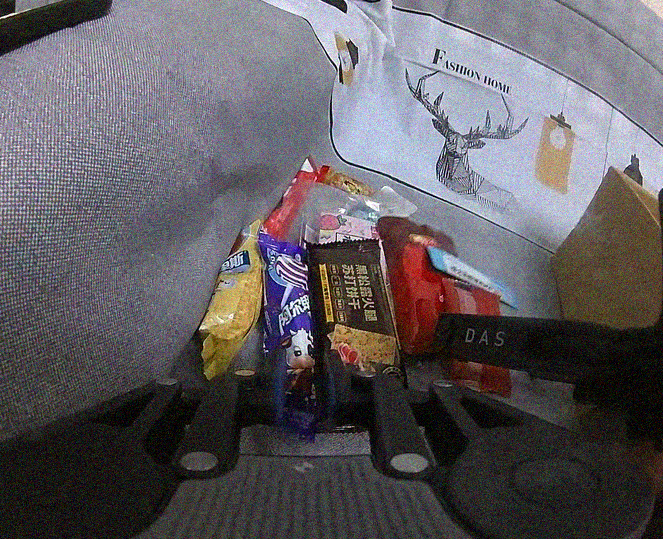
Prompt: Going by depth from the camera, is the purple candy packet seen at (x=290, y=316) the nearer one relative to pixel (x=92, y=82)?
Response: nope

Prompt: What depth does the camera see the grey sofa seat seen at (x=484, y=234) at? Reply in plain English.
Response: Estimated at 34.9 centimetres.

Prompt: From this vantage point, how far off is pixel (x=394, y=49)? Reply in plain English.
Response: It's roughly 44.2 centimetres from the lens.

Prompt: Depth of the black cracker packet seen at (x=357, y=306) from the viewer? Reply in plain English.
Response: 20.9 centimetres.

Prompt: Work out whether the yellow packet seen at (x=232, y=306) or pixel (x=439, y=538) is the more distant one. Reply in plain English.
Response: That's the yellow packet seen at (x=232, y=306).

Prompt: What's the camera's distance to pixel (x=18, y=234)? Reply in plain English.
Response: Roughly 6.8 centimetres from the viewpoint.

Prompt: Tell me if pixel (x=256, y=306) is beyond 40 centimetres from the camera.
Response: nope

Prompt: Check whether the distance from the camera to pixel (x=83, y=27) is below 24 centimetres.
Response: yep

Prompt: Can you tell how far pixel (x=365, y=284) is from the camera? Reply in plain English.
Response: I'd estimate 22.0 centimetres.

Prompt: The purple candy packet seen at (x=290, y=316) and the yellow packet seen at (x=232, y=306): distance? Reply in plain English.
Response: 3.3 centimetres or so.

